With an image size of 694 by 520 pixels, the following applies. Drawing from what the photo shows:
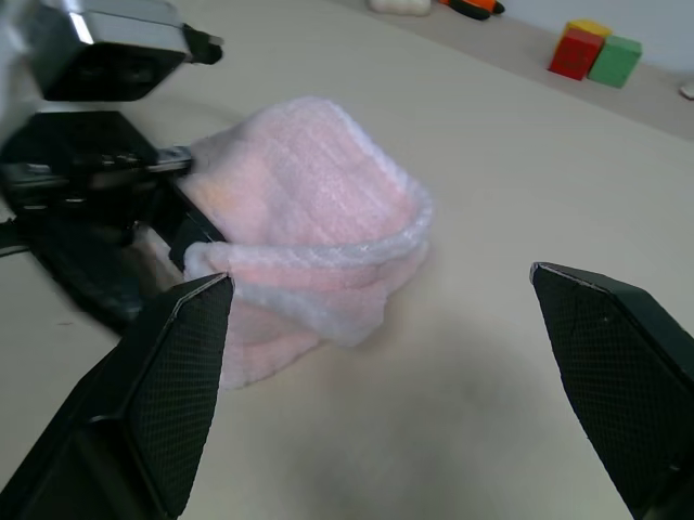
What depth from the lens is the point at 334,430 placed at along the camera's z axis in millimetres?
171

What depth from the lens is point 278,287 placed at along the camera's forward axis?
0.508 feet

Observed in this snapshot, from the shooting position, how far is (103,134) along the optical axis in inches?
6.50

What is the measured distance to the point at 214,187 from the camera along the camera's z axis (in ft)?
0.65

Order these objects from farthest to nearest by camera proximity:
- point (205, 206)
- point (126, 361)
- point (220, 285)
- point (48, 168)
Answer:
point (205, 206), point (48, 168), point (220, 285), point (126, 361)

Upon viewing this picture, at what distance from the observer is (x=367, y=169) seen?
0.663 ft

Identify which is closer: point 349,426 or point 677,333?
point 677,333

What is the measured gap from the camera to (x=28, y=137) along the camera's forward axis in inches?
5.98

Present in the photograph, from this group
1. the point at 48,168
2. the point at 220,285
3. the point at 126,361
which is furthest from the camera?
the point at 48,168

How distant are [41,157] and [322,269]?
107 millimetres

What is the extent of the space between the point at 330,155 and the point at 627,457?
165mm

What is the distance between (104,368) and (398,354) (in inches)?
5.78

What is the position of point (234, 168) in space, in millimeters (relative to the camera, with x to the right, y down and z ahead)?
(-50, -42, 201)

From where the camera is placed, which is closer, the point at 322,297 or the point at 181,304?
the point at 181,304

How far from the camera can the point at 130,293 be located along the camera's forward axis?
0.472ft

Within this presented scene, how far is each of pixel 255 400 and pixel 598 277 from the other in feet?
0.45

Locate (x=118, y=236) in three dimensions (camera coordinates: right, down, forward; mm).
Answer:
(-96, -9, 184)

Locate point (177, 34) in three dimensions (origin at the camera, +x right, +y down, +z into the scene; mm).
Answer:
(-58, -79, 150)

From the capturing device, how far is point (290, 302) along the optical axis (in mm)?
156

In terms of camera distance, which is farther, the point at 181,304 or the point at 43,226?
the point at 43,226

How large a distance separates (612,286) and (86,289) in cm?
14.7

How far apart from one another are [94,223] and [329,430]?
123mm

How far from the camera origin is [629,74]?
478mm
